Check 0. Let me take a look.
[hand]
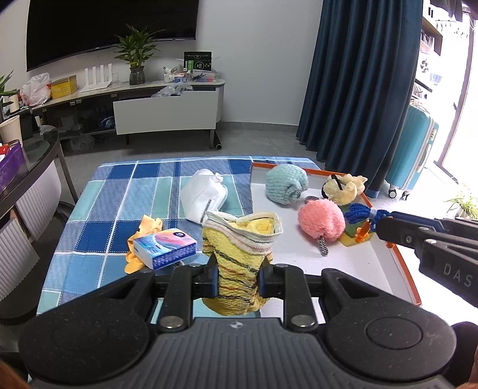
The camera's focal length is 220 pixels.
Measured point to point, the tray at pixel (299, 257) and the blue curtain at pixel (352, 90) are 46.7 inches apart.
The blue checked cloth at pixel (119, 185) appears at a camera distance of 16.7 inches.
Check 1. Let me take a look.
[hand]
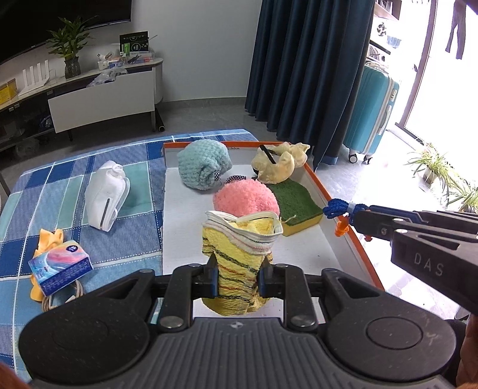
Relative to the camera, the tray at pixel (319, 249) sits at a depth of 11.1 inches.
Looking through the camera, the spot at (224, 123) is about 57.9 inches away.
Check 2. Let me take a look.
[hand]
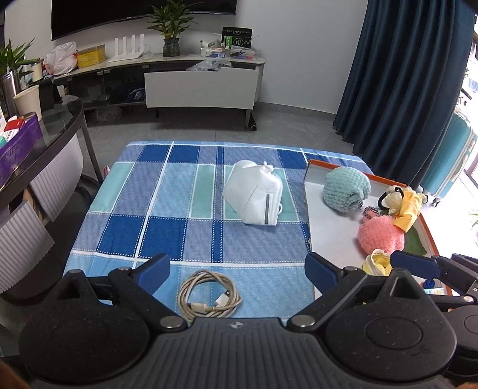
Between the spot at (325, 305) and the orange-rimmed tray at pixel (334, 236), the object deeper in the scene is the orange-rimmed tray at pixel (334, 236).
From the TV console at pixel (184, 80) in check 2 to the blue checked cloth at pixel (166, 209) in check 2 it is 37.6 inches.
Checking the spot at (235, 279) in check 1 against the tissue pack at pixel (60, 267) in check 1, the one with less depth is the spot at (235, 279) in check 1.
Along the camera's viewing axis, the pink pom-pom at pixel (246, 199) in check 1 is 9.8 inches out.
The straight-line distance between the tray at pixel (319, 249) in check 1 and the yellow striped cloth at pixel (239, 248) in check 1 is 7.8 inches.
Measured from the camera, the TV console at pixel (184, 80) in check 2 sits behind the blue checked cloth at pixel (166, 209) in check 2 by 27.0 inches.
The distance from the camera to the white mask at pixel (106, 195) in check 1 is 10.5 inches.
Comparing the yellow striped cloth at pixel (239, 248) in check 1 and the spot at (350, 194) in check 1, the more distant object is the spot at (350, 194) in check 1.
